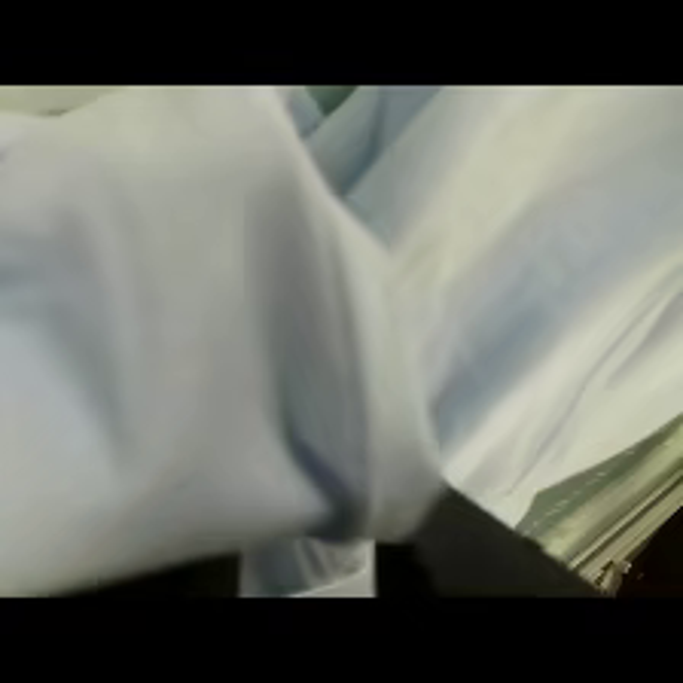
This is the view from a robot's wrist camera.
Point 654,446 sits 44 centimeters from the camera.
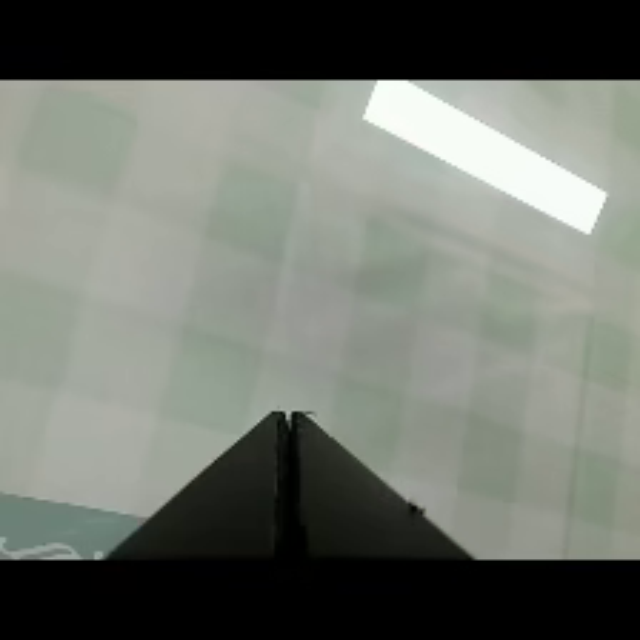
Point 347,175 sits 33 centimeters from the camera.
